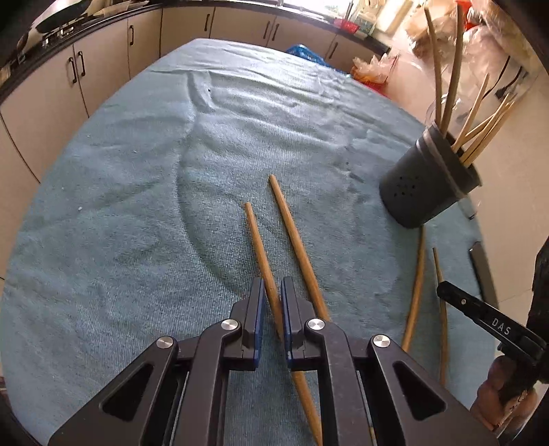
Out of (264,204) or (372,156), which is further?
(372,156)

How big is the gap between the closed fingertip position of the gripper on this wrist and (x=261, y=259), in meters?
0.017

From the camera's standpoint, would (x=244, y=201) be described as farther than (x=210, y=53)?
No

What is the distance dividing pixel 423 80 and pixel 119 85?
150.0 centimetres

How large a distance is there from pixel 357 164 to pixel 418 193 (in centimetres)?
8.0

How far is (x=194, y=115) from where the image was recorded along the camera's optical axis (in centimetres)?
18.4

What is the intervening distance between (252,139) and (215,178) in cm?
6.2

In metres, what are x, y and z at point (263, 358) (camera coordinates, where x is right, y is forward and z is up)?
(-0.006, 0.112, -0.079)

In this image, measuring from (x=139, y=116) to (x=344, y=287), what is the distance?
252mm

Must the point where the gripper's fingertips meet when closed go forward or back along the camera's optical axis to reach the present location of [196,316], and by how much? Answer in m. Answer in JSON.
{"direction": "back", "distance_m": 0.019}

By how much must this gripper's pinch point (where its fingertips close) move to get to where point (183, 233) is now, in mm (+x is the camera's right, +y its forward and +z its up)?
(-59, 1, 32)

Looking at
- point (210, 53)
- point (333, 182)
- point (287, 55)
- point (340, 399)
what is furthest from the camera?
point (287, 55)

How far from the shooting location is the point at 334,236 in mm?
166

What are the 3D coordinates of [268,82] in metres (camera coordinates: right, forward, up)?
(-0.007, 0.254, 0.213)

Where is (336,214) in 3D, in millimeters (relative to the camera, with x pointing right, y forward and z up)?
(55, 177, 13)

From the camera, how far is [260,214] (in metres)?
0.155

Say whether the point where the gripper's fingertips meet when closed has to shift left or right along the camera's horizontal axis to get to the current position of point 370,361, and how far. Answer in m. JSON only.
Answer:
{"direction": "right", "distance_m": 0.036}

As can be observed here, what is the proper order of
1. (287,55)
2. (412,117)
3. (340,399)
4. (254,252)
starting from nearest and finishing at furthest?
(340,399) → (254,252) → (287,55) → (412,117)

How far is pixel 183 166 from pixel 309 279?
0.128m

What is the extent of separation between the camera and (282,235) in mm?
153

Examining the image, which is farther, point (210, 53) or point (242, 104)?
point (210, 53)

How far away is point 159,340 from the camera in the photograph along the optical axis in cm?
6.2

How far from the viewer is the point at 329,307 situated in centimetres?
13.9

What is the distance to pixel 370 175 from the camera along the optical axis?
22.0 centimetres

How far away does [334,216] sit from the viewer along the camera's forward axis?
17.5cm

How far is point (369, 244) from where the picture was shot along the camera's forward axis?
17.4 cm

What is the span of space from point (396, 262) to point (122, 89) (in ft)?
1.252
